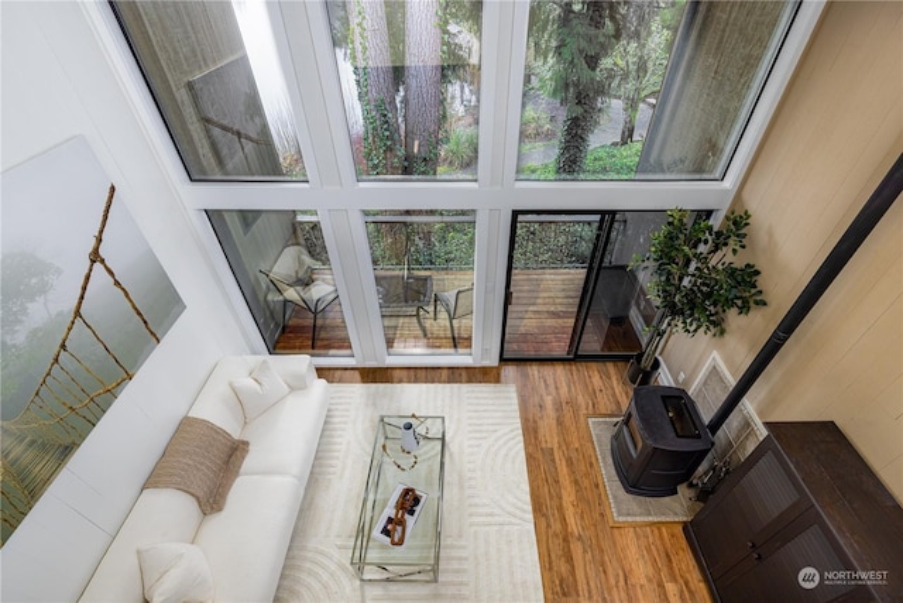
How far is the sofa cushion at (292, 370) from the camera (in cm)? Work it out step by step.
Edges: (272, 368), (315, 368)
True span ≈ 34.3 cm
Apparent span = 315 - 272 = 43 px
Focal length ≈ 400 px
Distance from the camera = focal length * true span / apparent span = 400 * 34.3 / 43 = 319.1 cm
